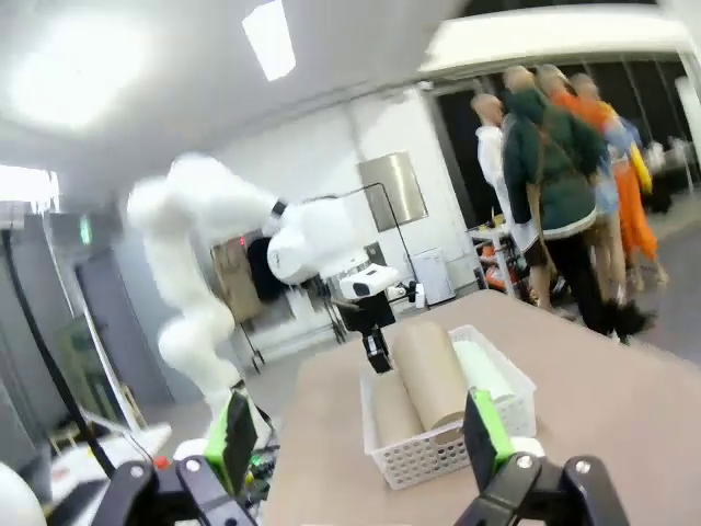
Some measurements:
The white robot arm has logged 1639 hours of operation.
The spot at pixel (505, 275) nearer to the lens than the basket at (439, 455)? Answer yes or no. no
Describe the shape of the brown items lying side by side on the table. Long cylinders, like rolls
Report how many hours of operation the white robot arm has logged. The white robot arm has logged 1639 hours of operation.
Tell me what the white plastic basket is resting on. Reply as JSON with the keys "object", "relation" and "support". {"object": "white plastic basket", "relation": "on", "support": "brown table"}
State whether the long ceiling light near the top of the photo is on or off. The ceiling light is on.
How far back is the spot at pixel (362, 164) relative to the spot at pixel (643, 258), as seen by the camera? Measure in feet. about 4.4 feet
